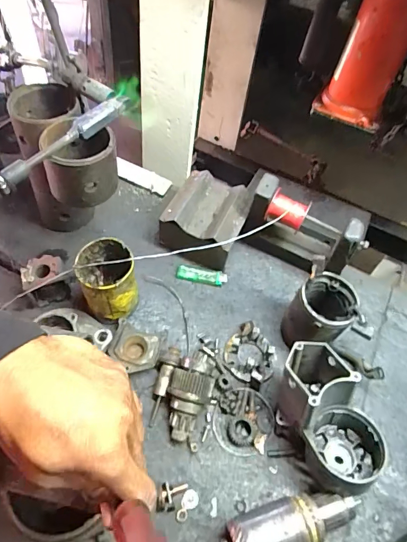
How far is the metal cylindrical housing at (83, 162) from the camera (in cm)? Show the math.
Opposite edges: (72, 117), (72, 208)
Actual span ≈ 11.6 cm
Span in the image = 208 − 117 = 91 px
Focal length ≈ 390 px
Distance from the camera = focal length × actual span ÷ span in the image = 390 × 11.6 ÷ 91 = 49.7 cm
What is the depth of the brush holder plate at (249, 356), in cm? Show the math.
Opposite edges: (250, 320), (250, 383)
Actual span ≈ 8.7 cm
Span in the image = 383 − 320 = 63 px
Distance from the camera = focal length × actual span ÷ span in the image = 390 × 8.7 ÷ 63 = 53.9 cm
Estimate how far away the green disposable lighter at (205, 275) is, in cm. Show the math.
Opposite edges: (176, 271), (227, 281)
Actual span ≈ 8.4 cm
Span in the image = √((227 − 176)² + (281 − 271)²) = 52 px
Distance from the camera = focal length × actual span ÷ span in the image = 390 × 8.4 ÷ 52 = 63.0 cm
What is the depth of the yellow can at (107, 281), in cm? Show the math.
Opposite edges: (107, 237), (107, 321)
Actual span ≈ 11.6 cm
Span in the image = 321 − 237 = 84 px
Distance from the camera = focal length × actual span ÷ span in the image = 390 × 11.6 ÷ 84 = 53.9 cm
